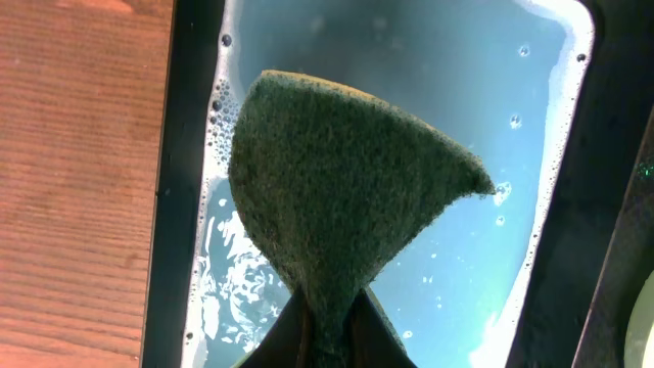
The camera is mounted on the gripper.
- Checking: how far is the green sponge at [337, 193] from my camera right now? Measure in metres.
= 0.079
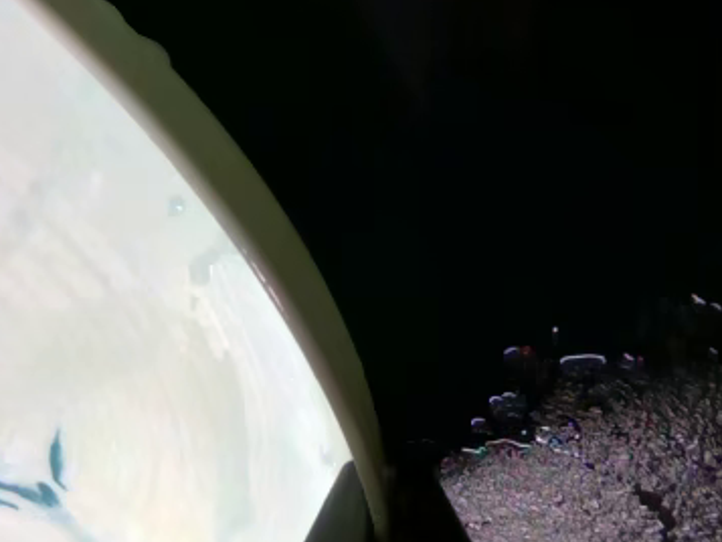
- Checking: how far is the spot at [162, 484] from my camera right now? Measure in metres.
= 0.130
